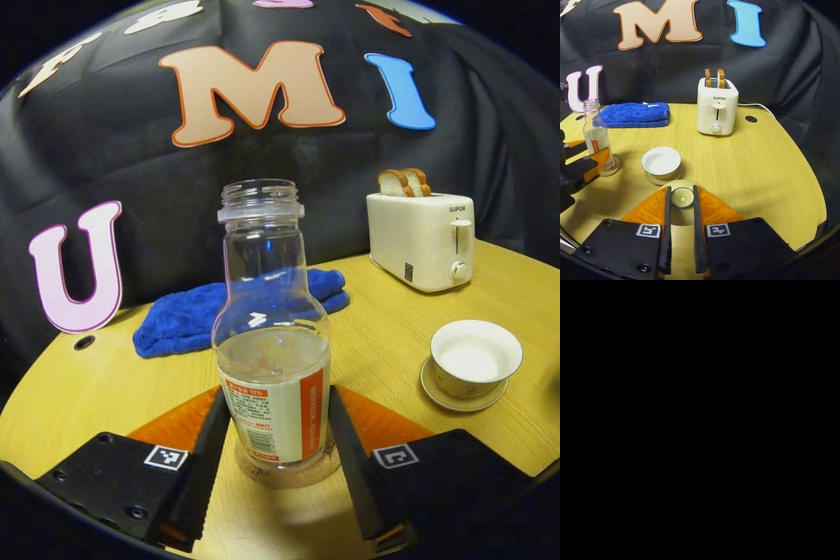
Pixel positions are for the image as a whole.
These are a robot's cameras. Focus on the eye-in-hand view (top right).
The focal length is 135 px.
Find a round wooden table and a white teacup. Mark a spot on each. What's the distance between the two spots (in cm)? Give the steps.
Round wooden table: at (749, 165), depth ≈ 31.8 cm
White teacup: at (661, 161), depth ≈ 30.0 cm
Difference across the image ≈ 22.7 cm
Depth difference = 31.8 − 30.0 = 1.8 cm
Distance = √(difference across the image² + depth difference²) = √(22.7² + 1.8²) = 22.8 cm
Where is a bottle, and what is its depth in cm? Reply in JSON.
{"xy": [595, 137], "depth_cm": 24.6}
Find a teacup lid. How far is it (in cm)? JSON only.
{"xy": [681, 196], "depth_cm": 12.5}
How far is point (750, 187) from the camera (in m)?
0.259
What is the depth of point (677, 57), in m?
0.530
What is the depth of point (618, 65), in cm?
56.2
